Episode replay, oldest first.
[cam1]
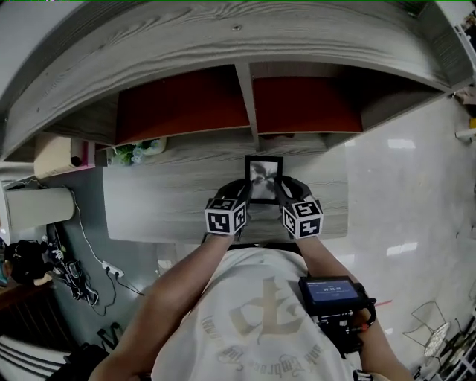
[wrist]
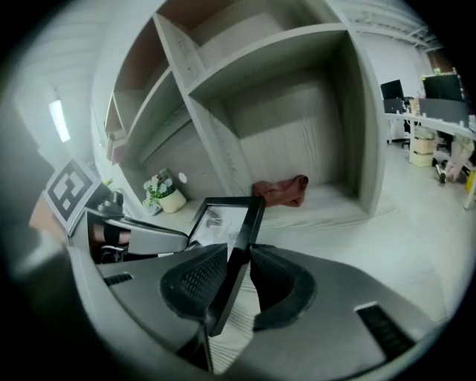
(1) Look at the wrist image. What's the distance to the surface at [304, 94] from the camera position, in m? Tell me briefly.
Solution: 0.175 meters, roughly.
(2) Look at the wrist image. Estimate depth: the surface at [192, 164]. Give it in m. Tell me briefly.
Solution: Maybe 0.401 meters.
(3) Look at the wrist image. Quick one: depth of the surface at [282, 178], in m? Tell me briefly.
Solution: Roughly 0.294 meters.
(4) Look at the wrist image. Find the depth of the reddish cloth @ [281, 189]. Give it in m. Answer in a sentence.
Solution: I'd estimate 0.259 meters.
